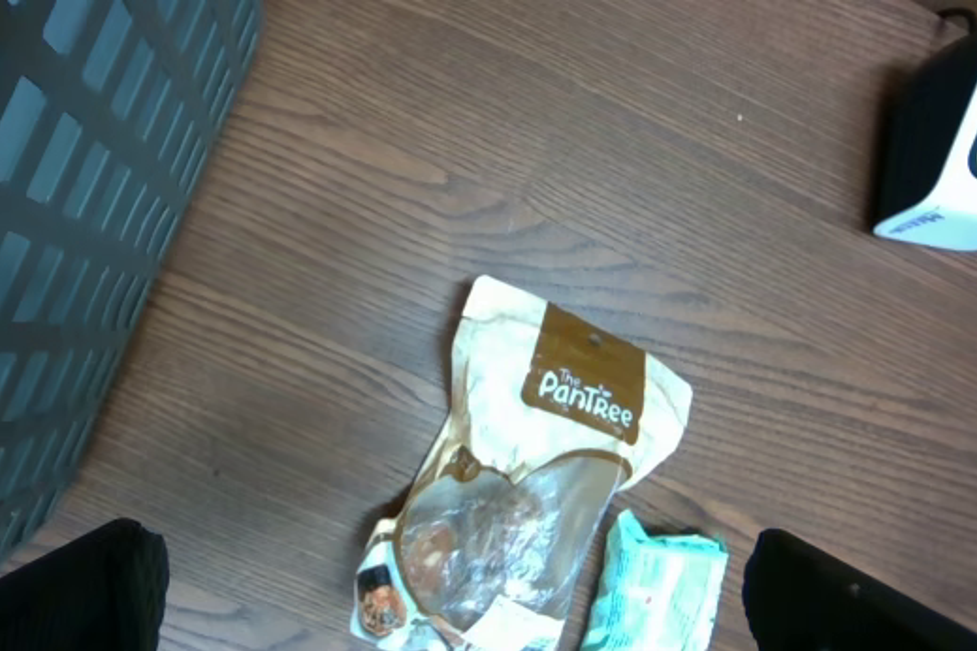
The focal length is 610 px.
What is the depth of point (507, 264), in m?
0.380
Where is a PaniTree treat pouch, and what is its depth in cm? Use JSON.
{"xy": [567, 416], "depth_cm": 33.2}
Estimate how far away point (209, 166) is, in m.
0.359
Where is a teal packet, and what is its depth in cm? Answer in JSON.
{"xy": [650, 627], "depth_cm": 35.8}
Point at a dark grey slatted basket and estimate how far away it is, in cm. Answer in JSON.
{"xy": [36, 110], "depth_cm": 16.4}
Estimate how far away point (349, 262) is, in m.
0.367
